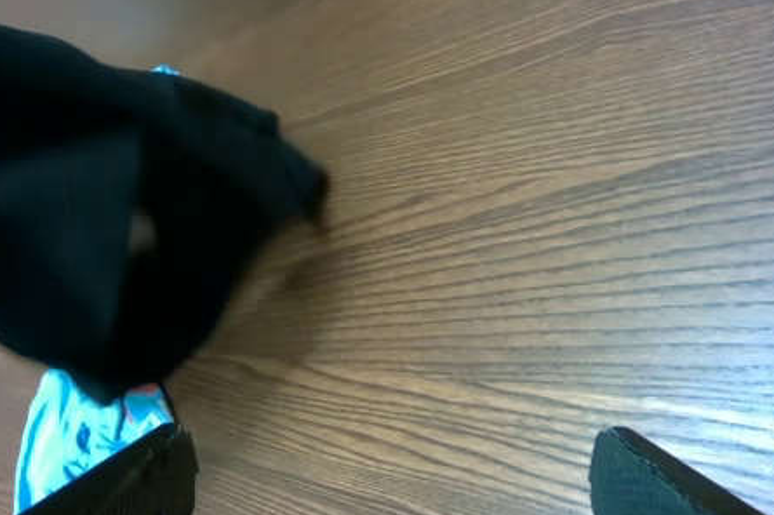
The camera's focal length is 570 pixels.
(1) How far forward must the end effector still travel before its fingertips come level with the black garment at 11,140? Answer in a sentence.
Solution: Along where the gripper points, the separation between its tips and the black garment is 18cm.
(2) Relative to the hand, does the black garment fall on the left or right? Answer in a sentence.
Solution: To bring the tool in line with the black garment, nudge it left.
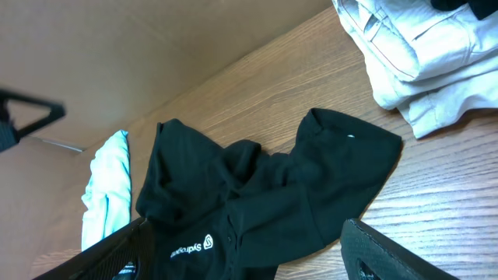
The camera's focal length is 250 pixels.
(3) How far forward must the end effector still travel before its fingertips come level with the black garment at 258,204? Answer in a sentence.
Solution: Along where the gripper points, the separation between its tips and the black garment at 258,204 is 19cm.
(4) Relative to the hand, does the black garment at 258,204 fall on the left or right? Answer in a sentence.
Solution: To bring the tool in line with the black garment at 258,204, nudge it right.
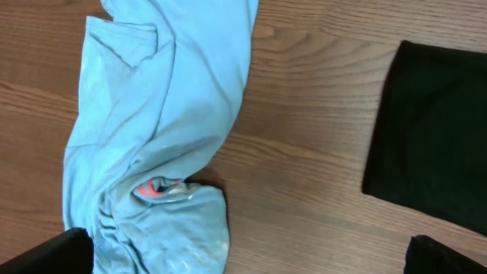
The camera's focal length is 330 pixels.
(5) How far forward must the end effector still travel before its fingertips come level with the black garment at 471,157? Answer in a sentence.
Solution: Along where the gripper points, the separation between its tips and the black garment at 471,157 is 20cm.
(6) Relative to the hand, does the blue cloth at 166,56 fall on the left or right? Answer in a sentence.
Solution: To bring the tool in line with the blue cloth, nudge it left.
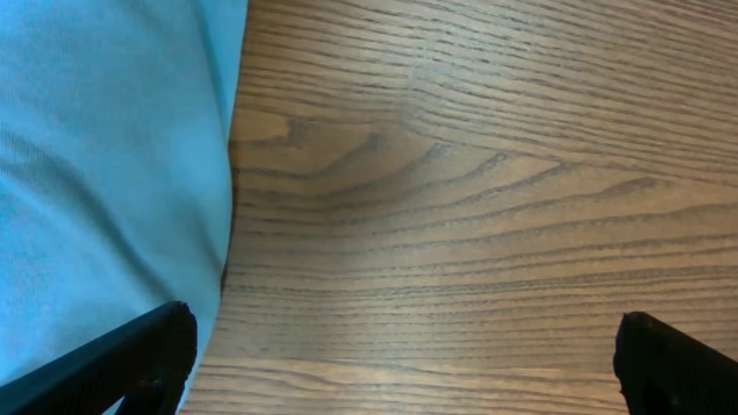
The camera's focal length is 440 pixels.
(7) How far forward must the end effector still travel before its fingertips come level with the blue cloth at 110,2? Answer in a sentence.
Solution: Along where the gripper points, the separation between its tips and the blue cloth is 10cm.
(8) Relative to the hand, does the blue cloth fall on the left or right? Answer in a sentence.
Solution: To bring the tool in line with the blue cloth, nudge it left.
